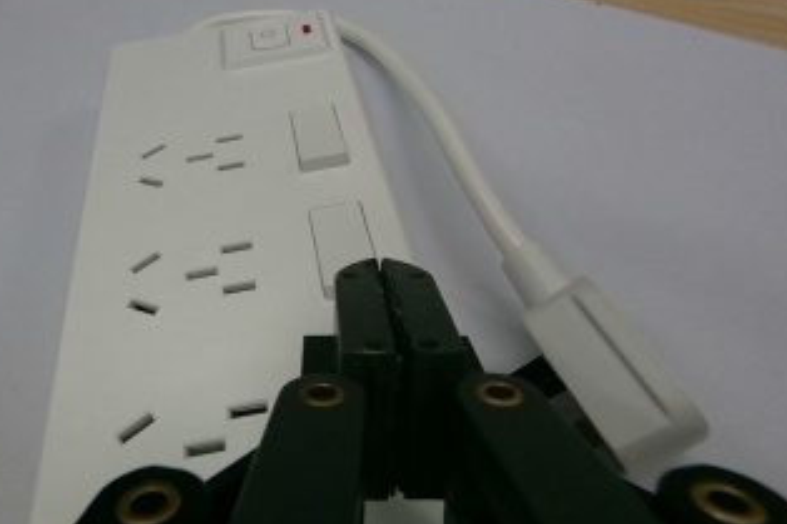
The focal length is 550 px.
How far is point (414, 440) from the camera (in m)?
0.077
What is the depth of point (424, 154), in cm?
18.8
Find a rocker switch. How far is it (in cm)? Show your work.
Pixel: (342, 244)
Opposite edges: (317, 254), (371, 244)
Size in pixels = √((371 - 317)² + (254 - 244)²) = 55 px
True size ≈ 1.3 cm
Depth = focal length × true size / size in pixels = 550 × 1.3 / 55 = 13.0 cm
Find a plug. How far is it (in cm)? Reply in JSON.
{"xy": [615, 377], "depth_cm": 9.9}
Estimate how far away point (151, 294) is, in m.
0.130
